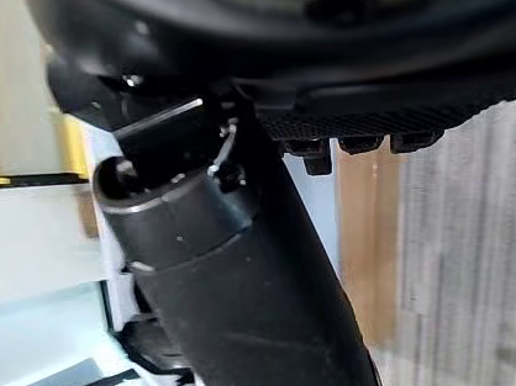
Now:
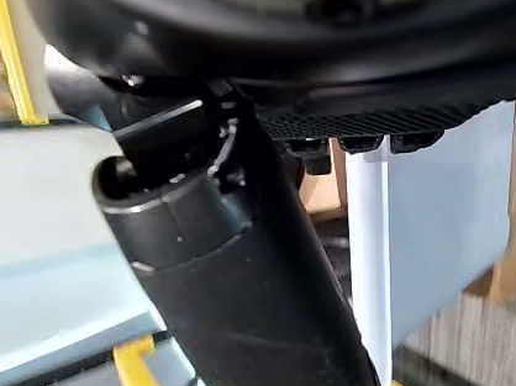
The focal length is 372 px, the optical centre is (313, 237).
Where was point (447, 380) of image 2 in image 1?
out of view
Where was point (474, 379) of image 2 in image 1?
out of view
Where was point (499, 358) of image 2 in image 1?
out of view
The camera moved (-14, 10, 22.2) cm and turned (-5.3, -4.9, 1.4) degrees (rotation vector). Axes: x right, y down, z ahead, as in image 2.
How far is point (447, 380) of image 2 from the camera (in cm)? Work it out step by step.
Match in image 1: out of view, so can't triangulate
Depth ≈ 80.7 cm
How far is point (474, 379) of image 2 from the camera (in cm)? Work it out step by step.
Match in image 1: out of view, so can't triangulate
Depth ≈ 75.1 cm
